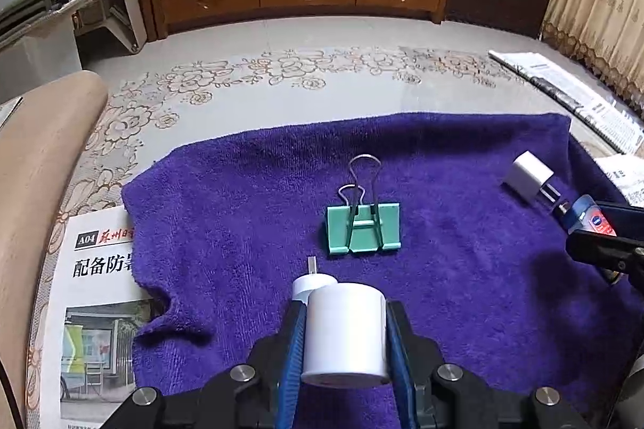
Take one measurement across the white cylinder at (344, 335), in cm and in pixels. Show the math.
Physical size ≈ 2.5 cm
Opposite edges: (304, 335), (385, 335)
Size in pixels = 385 - 304 = 81 px
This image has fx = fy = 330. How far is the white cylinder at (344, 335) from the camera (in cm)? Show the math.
Distance from the camera = focal length × physical size / size in pixels = 330 × 2.5 / 81 = 10.2 cm
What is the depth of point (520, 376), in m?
0.15
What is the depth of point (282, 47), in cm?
132.6
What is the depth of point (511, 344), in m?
0.16
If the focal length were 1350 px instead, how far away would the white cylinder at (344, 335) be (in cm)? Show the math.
Distance from the camera = focal length × physical size / size in pixels = 1350 × 2.5 / 81 = 41.7 cm
